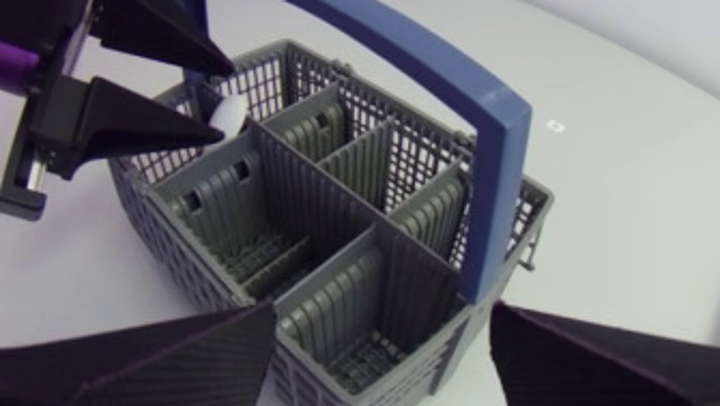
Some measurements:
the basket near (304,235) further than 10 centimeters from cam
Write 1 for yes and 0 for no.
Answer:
1
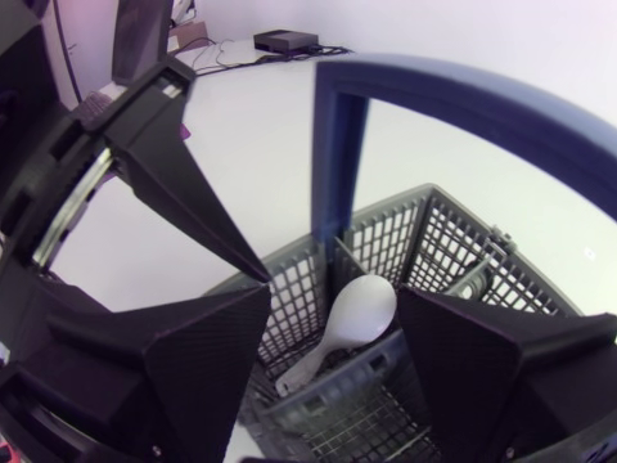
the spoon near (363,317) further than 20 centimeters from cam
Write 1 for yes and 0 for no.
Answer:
0
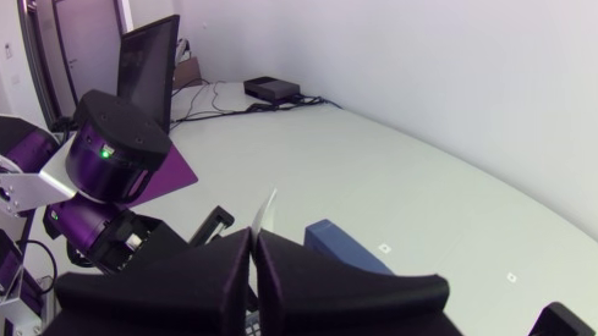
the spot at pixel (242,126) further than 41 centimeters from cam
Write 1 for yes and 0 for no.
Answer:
1
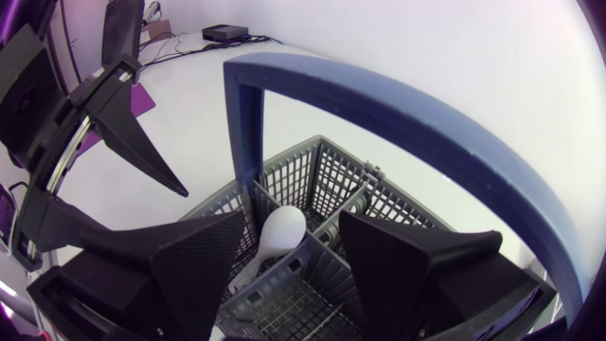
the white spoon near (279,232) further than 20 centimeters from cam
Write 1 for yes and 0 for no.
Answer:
0
